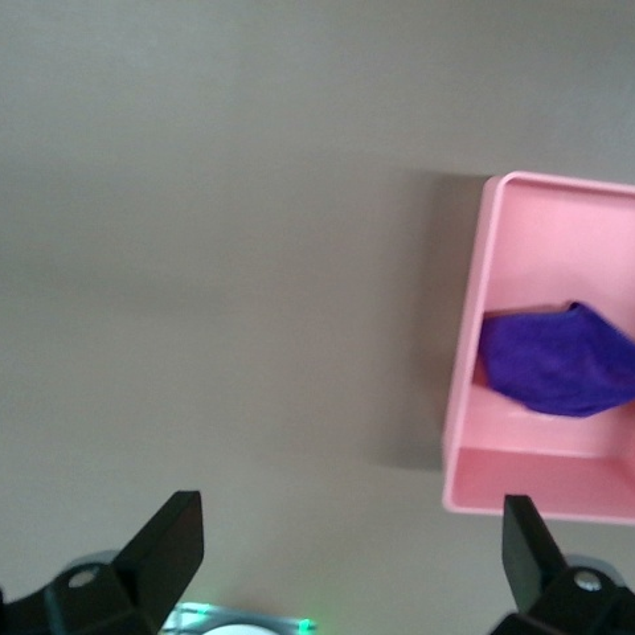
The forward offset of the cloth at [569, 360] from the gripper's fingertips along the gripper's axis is 35.4 centimetres.
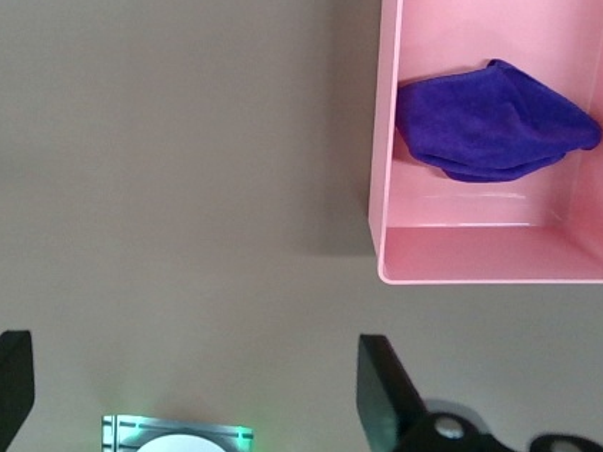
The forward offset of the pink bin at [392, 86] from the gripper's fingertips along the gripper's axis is 32.4 centimetres.
